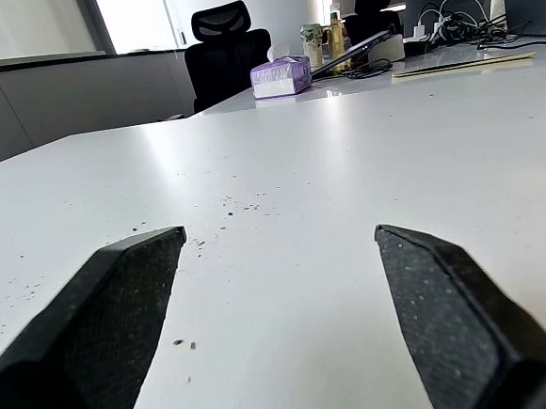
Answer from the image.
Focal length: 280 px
How much distance lies between the surface at <424, 218> and the surface at <98, 317>, point to point?
0.157 m

As seen in the photo, which lies farther from the camera: the surface at <424, 218> or the surface at <98, 317>?
the surface at <424, 218>

Give me the depth of the surface at <170, 239>.
0.090 m

Which is the more distant of the surface at <173, 385> and the surface at <32, 269>?
the surface at <32, 269>

